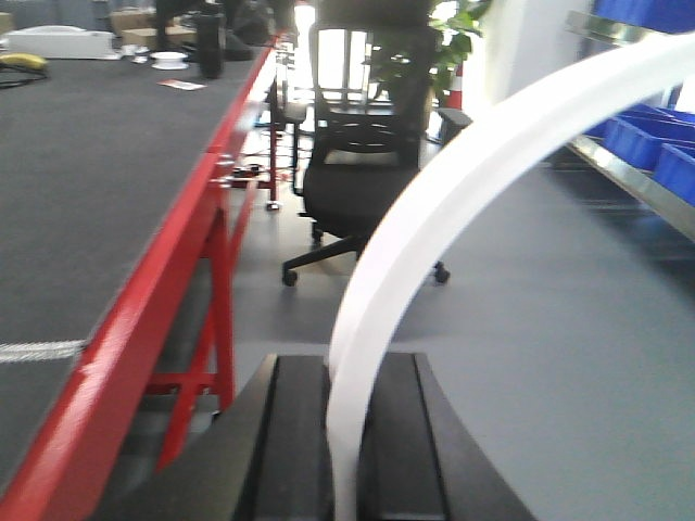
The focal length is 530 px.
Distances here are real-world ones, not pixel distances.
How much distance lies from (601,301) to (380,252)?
7.134 feet

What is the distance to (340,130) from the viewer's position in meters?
2.016

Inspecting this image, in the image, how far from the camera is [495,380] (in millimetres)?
1625

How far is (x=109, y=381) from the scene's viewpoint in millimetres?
478

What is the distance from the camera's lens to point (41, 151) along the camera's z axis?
1017 mm

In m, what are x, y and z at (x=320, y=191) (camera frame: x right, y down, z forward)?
(-0.053, -0.148, 1.799)

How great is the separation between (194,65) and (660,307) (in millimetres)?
1865

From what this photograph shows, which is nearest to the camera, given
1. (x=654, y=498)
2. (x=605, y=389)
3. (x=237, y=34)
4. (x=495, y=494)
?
(x=495, y=494)

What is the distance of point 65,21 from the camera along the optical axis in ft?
6.799

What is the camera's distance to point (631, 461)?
4.566ft

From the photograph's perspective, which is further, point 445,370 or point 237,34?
point 237,34

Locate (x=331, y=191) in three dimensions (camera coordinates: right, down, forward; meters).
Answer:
(-0.017, -0.148, 1.804)

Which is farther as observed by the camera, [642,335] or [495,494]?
[642,335]

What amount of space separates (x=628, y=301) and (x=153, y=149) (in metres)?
1.787

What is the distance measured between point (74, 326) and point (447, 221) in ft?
1.867

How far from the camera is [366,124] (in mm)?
2009

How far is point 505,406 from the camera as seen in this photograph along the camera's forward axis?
153.7 cm

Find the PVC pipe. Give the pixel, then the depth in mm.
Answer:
(478, 135), 88 mm
